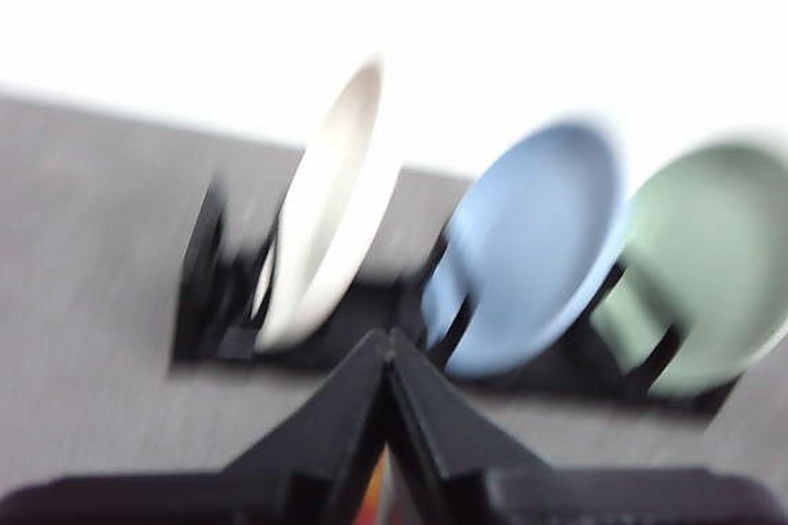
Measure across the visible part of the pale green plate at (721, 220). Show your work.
Actual size ≈ 20.1 cm
Opposite edges: (668, 395), (756, 148)
Size in the image = √((756 − 668)² + (395 − 148)²) = 262 px
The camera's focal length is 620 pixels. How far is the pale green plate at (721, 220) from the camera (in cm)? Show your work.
Depth = focal length × actual size / size in the image = 620 × 20.1 / 262 = 47.6 cm
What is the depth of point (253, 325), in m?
0.407
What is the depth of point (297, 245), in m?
0.437
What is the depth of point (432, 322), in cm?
47.3
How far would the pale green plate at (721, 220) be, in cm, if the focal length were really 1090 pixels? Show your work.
Depth = focal length × actual size / size in the image = 1090 × 20.1 / 262 = 83.6 cm
